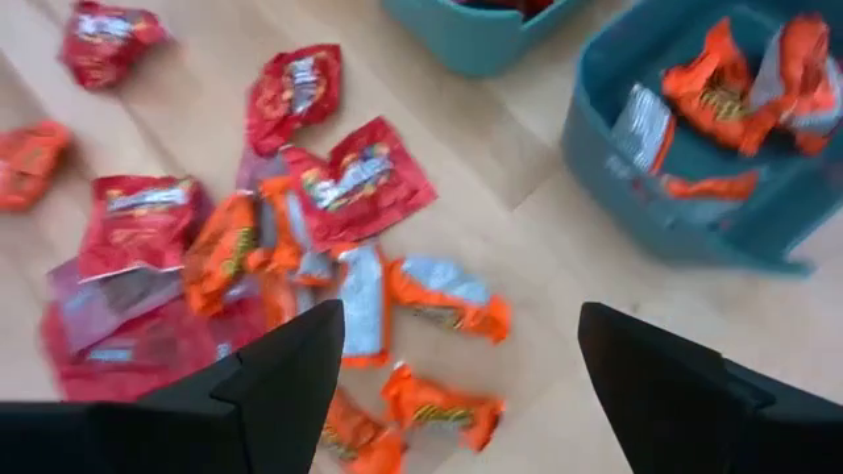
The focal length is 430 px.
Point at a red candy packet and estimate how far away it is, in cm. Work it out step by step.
Pixel: (294, 94)
Opposite edges: (246, 122), (340, 61)
Size in the image = √((340 - 246)² + (122 - 61)²) = 112 px
Physical size ≈ 7.5 cm
Distance = focal length × physical size / size in the image = 430 × 7.5 / 112 = 28.8 cm
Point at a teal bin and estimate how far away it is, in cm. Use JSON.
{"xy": [651, 40], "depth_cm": 25.3}
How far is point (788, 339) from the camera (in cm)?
24.6
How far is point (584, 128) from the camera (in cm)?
20.8
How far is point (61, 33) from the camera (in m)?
0.309
